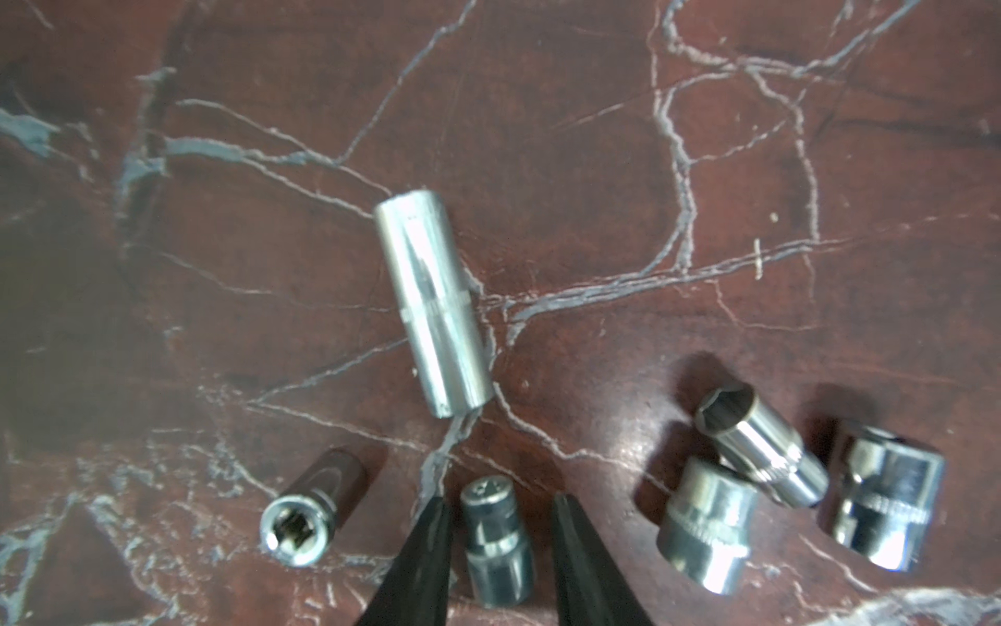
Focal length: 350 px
Scrolling through this picture from its lower end, which of the short socket at pixel (x=304, y=516) or the shiny chrome cylindrical socket at pixel (x=412, y=220) do you come across first?
A: the shiny chrome cylindrical socket
B: the short socket
-> B
If the image is revealed gradually from the bottom up, which of the shiny chrome cylindrical socket at pixel (x=412, y=220) or the short socket at pixel (x=304, y=516) appears last?
A: the short socket
B: the shiny chrome cylindrical socket
-> B
